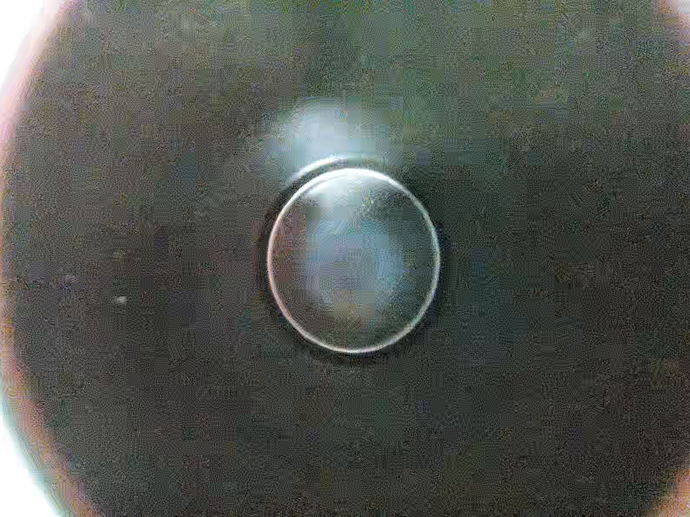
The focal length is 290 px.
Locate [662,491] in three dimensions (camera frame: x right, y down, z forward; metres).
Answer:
(0.051, 0.035, 0.048)

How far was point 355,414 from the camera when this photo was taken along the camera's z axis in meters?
0.085

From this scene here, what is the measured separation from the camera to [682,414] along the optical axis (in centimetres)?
5.0

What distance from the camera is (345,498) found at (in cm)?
6.2

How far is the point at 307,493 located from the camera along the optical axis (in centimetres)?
6.2

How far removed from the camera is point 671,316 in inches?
2.21

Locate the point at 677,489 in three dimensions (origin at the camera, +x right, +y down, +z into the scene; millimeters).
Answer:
(54, 35, 49)

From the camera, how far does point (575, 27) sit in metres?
0.060

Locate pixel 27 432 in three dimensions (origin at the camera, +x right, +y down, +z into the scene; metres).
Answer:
(-0.048, 0.024, 0.044)

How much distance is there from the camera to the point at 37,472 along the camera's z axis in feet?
0.139

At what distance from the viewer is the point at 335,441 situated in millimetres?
76

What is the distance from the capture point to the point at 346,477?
0.066 metres

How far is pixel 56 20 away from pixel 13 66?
0.010 metres
